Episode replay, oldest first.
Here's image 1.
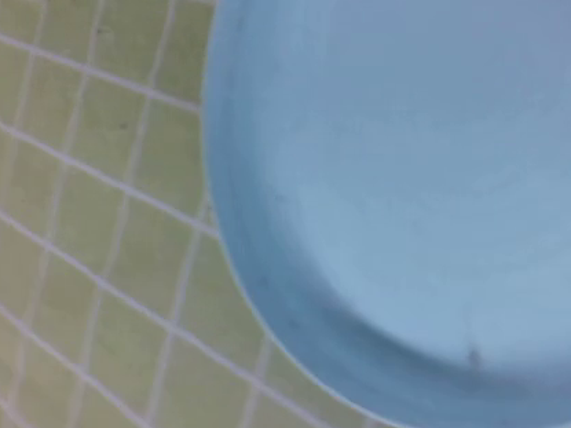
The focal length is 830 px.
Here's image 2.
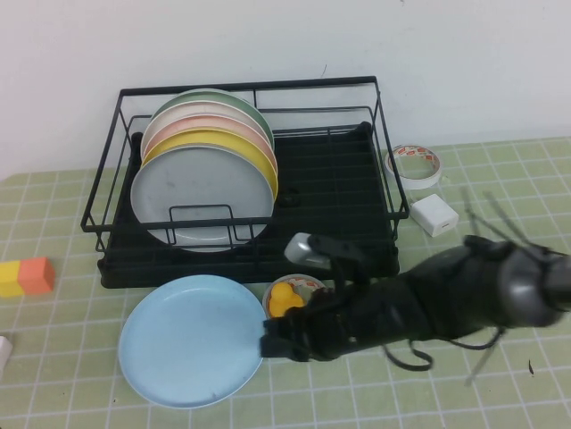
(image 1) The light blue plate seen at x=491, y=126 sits 9 inches from the camera.
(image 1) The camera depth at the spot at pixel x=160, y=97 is 13 inches.
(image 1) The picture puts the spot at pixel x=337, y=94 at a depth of 10 inches.
